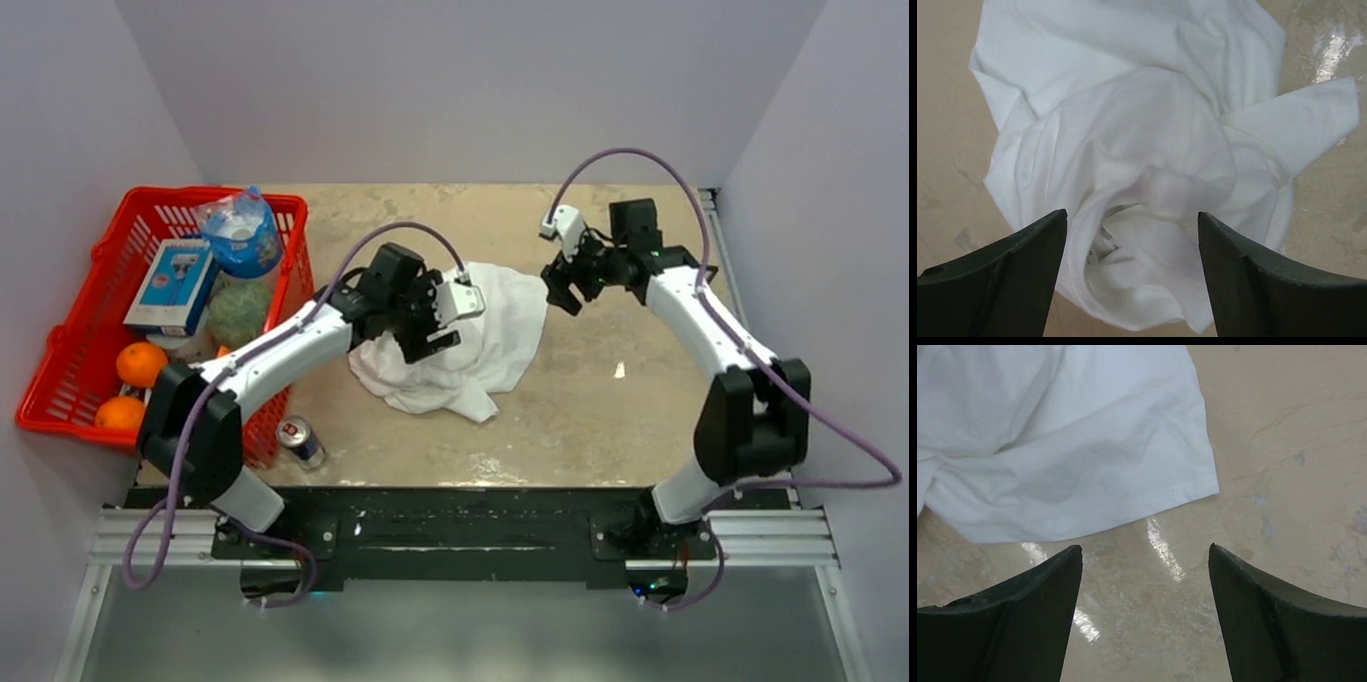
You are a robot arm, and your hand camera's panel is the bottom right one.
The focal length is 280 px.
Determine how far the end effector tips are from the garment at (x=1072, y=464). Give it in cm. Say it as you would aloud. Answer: Fifteen centimetres
